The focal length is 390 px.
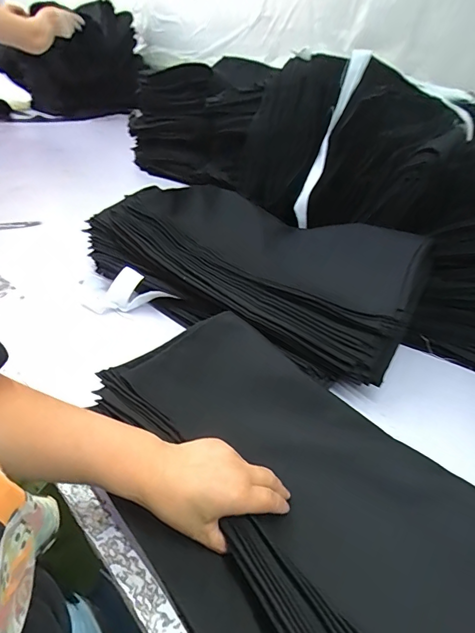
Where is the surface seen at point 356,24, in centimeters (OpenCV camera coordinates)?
(35.5, -87.3, 117.7)

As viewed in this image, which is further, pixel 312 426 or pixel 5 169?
pixel 5 169

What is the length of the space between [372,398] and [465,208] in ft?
1.17

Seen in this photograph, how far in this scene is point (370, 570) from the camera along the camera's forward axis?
37.0cm

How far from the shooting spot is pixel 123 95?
156.8cm

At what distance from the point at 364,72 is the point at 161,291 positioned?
0.53 meters

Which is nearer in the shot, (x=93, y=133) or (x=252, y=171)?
(x=252, y=171)

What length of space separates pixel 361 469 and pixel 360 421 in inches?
3.11

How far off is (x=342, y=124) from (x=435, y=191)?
21.7 centimetres

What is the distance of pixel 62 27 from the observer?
1.42 m

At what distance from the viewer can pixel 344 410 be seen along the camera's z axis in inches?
20.38

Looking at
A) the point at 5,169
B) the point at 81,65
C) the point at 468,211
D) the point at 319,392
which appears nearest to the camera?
the point at 319,392

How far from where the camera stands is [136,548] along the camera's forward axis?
39.7 centimetres

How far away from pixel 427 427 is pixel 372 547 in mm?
240

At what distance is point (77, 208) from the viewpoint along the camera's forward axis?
4.461 feet

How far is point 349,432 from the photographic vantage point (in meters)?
0.49

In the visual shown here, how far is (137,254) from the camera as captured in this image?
68.4cm

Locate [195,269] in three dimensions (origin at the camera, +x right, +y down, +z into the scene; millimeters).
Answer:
(-69, -78, 647)

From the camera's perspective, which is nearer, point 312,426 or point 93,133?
point 312,426

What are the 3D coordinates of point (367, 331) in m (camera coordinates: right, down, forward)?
(0.178, 0.020, 0.540)

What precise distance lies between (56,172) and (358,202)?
1147 mm

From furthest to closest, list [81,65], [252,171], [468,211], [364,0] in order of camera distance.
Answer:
1. [81,65]
2. [364,0]
3. [252,171]
4. [468,211]

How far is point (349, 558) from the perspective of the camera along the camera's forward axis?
38.0cm
